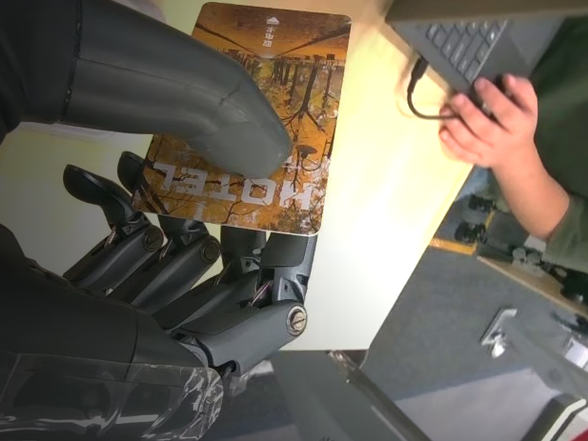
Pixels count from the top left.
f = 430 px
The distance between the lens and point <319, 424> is 5 feet.
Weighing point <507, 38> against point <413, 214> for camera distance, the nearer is point <507, 38>.
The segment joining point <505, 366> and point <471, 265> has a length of 6 feet.
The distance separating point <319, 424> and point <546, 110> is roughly 4 feet.
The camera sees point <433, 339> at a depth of 9 feet.
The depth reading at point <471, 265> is 9 feet.
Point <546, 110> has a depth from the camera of 2 feet.
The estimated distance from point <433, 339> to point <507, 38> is 9 feet.
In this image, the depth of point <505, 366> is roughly 13 feet.
